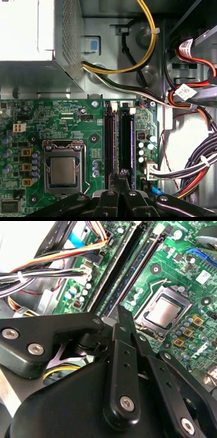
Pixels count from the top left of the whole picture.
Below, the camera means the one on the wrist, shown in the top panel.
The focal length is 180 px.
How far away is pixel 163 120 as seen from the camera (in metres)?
0.234

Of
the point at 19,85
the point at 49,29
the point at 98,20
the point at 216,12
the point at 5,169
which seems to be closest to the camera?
the point at 49,29

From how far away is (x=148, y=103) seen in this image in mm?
225

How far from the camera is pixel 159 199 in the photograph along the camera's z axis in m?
0.097

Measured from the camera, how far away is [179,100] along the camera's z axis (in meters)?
0.198

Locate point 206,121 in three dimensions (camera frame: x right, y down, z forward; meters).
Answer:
(0.108, 0.014, 0.198)

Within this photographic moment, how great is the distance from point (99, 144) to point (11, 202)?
130 millimetres

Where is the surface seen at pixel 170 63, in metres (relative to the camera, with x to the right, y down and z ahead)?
(0.081, -0.059, 0.235)

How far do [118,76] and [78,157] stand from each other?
116 millimetres

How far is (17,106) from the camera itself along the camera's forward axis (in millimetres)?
221

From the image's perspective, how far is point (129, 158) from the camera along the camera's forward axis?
8.49 inches

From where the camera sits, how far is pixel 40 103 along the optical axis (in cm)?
22.2

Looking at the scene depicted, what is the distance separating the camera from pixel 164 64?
0.561 ft

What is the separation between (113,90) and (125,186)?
140 millimetres

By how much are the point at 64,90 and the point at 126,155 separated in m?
0.107

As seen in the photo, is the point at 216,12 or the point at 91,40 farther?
the point at 91,40
